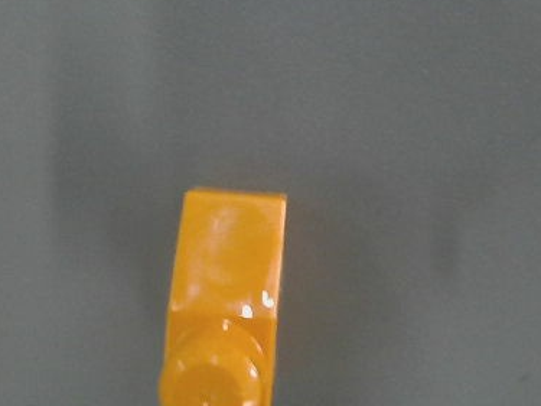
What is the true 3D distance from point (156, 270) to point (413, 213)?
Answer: My estimate is 8.8cm.
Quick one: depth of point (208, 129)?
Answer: 22.0cm, roughly.
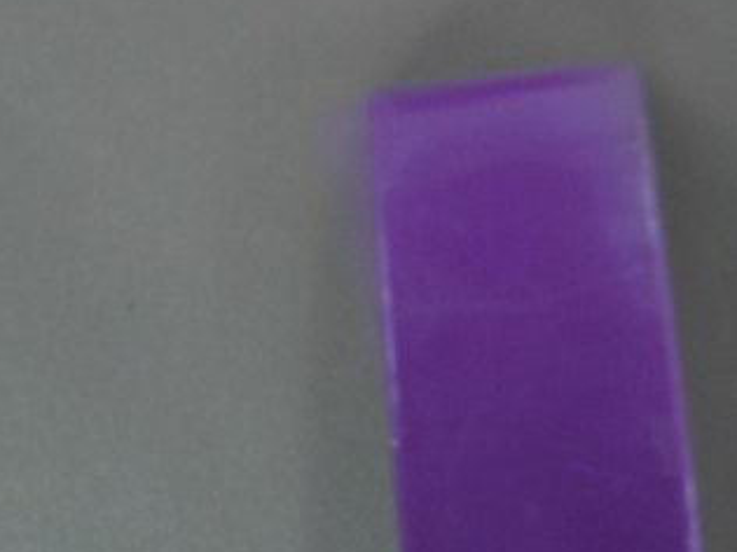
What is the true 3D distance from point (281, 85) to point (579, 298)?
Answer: My estimate is 4.7cm.
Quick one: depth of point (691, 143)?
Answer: 13.3cm, roughly.
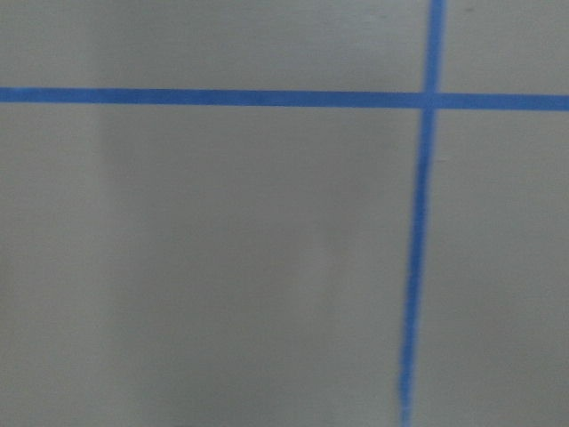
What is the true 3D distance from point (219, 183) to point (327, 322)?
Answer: My estimate is 11.9cm.
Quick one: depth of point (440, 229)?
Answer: 27.3cm, roughly.
